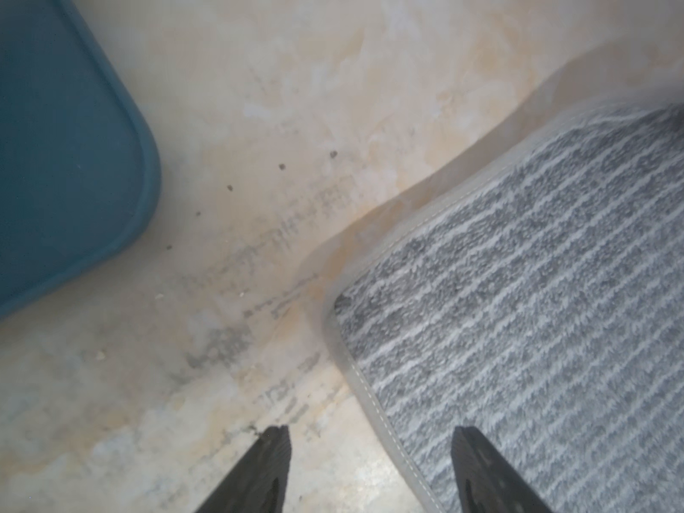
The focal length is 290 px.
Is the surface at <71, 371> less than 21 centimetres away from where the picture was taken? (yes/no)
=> Yes
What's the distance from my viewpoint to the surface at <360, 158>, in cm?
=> Approx. 12.5 centimetres
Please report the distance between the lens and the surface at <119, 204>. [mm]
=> Approx. 110 millimetres
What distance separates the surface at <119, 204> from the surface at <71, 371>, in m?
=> Approx. 0.061 metres
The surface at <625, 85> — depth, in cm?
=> Approx. 14.0 centimetres
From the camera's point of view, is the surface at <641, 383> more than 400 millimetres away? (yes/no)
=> No
